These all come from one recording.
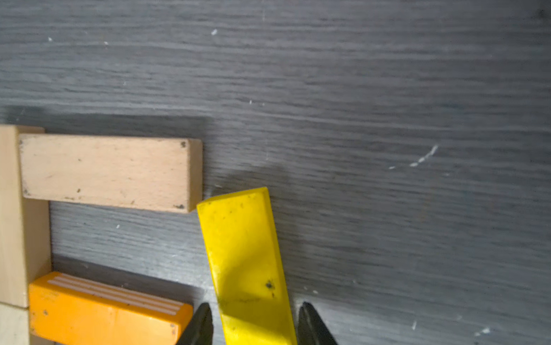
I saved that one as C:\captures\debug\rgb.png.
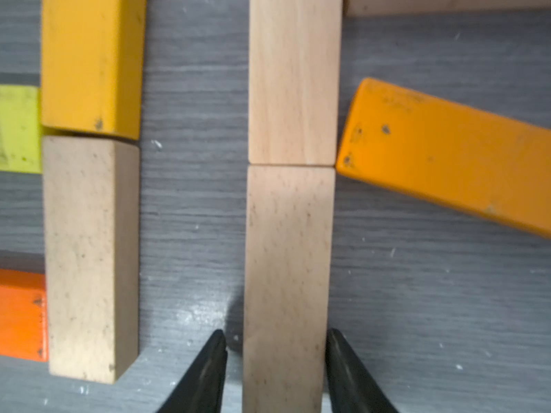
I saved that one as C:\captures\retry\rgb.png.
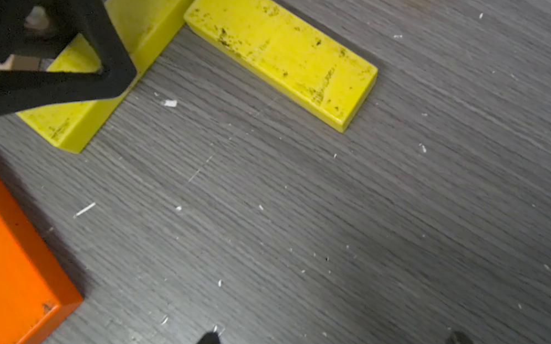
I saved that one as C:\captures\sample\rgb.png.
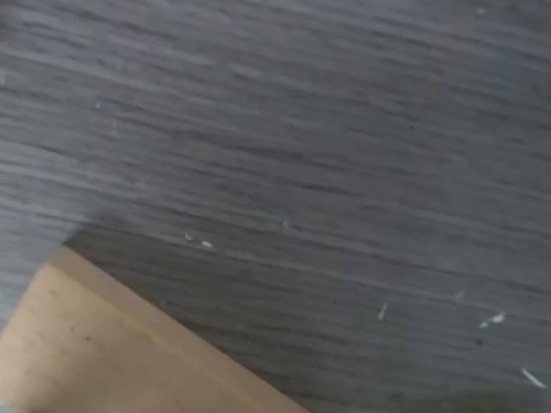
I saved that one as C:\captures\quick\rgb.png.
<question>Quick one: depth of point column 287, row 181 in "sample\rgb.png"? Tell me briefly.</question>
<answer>Depth: 16.9cm.</answer>
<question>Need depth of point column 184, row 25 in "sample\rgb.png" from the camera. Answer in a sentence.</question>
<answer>It's roughly 19.3cm from the lens.</answer>
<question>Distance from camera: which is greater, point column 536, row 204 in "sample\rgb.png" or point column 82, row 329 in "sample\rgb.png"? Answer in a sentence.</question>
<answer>I'd go with point column 82, row 329 in "sample\rgb.png".</answer>
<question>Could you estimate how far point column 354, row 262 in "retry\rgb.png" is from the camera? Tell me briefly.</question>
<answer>About 9.0cm from the camera.</answer>
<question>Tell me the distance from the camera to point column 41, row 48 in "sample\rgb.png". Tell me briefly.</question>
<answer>Around 17.0cm.</answer>
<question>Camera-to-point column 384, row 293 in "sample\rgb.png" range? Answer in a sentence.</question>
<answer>It's roughly 15.2cm from the lens.</answer>
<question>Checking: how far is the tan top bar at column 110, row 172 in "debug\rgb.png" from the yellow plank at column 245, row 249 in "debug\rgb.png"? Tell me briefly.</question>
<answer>roughly 7.0cm</answer>
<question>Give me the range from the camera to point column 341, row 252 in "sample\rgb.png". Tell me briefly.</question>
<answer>Around 15.8cm.</answer>
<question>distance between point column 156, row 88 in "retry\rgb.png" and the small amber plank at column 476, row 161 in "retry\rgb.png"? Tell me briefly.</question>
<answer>Estimated: 11.8cm.</answer>
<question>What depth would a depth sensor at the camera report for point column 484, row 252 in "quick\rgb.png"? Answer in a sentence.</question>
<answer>I'd say 10.9cm.</answer>
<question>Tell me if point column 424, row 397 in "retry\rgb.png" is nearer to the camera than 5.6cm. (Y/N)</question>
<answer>N</answer>
